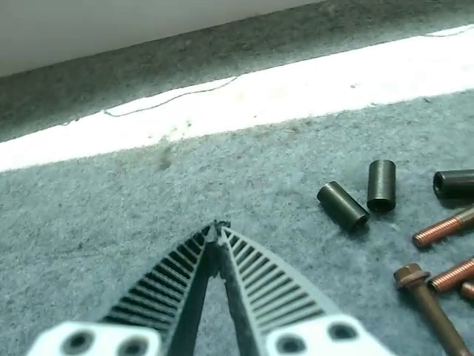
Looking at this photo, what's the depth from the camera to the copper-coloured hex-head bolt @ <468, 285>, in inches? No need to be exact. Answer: 7
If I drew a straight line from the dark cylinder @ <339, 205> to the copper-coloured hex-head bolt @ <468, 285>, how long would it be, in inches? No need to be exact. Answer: 3
